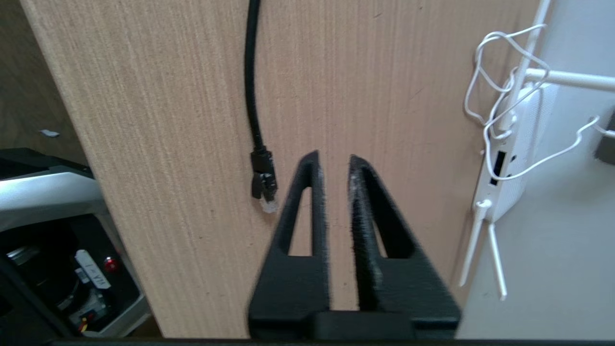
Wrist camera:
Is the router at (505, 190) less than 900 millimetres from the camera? yes
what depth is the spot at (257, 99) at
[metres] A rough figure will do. 0.18 metres
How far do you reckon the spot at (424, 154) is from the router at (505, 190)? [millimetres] 208 millimetres
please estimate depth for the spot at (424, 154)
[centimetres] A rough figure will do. 31 centimetres
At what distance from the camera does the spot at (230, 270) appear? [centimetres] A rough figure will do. 20 centimetres
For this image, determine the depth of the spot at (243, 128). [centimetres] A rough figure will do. 18 centimetres
